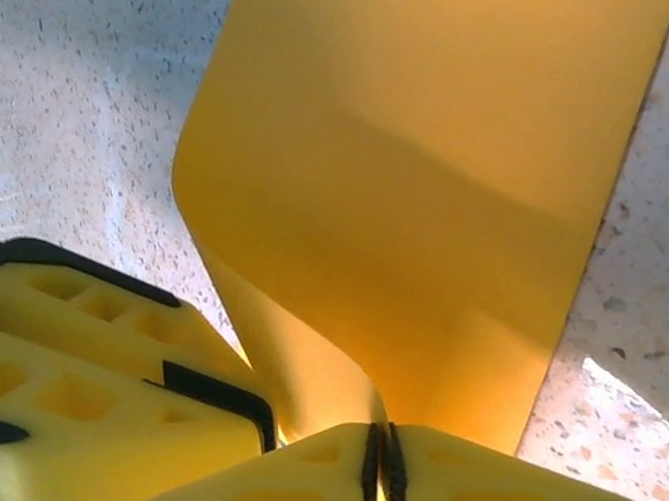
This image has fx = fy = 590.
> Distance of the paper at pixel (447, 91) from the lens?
Somewhere near 106 millimeters.
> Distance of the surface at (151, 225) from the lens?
Somewhere near 216 millimeters.
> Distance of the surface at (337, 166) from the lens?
Somewhere near 131 millimeters.
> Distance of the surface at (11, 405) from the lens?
Somewhere near 84 millimeters.
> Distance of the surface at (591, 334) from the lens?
Somewhere near 98 millimeters.
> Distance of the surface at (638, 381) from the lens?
Somewhere near 93 millimeters.
